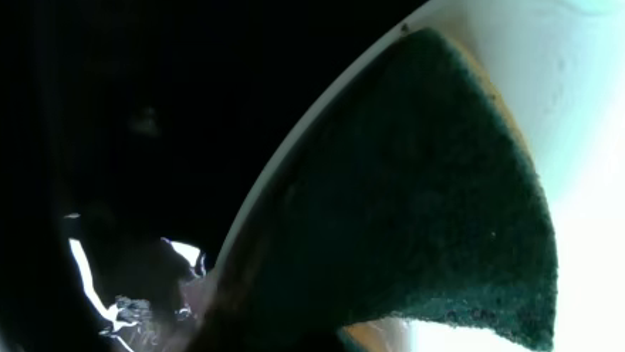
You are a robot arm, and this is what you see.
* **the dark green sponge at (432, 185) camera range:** 94 millimeters
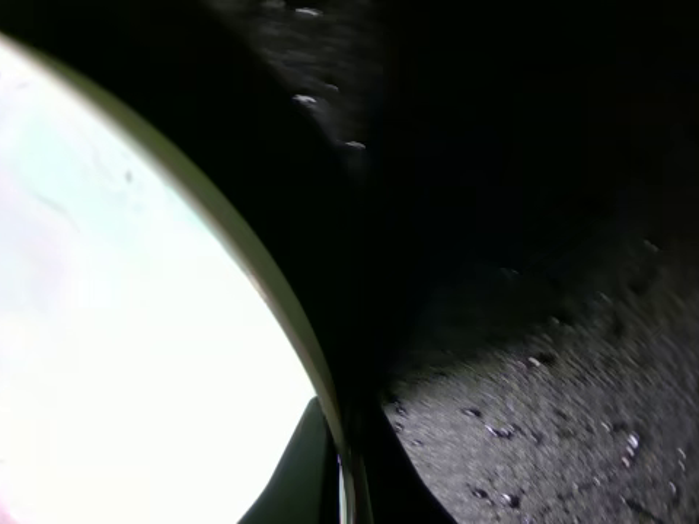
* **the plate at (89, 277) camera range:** 105 millimeters
